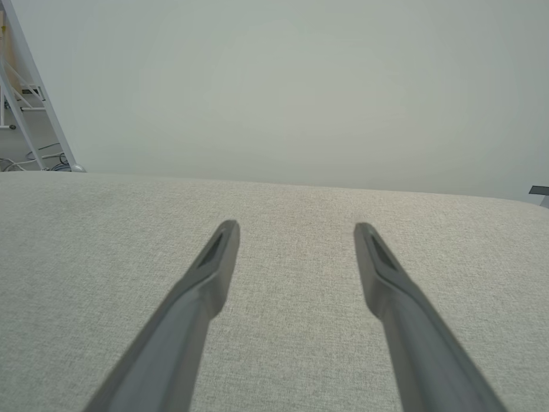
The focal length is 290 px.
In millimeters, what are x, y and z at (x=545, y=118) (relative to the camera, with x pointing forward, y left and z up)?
(511, -516, 167)

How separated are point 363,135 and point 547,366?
485mm

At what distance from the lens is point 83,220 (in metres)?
0.375

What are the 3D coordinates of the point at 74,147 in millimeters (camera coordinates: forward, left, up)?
(796, 545, 159)

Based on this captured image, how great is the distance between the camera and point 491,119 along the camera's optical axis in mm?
535

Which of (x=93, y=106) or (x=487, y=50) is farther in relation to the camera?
(x=93, y=106)

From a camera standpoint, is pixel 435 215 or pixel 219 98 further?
pixel 219 98

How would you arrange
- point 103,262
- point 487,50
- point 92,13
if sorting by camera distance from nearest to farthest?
point 103,262 < point 487,50 < point 92,13

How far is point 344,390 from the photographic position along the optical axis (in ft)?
0.658

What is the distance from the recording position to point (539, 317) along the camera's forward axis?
243 millimetres

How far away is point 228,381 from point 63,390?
119mm

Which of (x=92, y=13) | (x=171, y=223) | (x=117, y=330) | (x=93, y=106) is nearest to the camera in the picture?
(x=117, y=330)

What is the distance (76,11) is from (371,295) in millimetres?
795

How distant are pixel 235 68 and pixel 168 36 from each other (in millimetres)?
148

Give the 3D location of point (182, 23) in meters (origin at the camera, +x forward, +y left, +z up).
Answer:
(0.561, 0.180, 0.356)

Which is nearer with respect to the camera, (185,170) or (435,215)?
(435,215)

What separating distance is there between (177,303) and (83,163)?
917 millimetres

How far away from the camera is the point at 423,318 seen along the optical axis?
0.066m

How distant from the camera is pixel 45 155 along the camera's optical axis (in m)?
1.524

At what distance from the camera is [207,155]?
718mm

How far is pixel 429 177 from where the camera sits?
2.051 ft

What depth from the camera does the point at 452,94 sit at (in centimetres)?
52.6

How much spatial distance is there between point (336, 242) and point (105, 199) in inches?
13.01
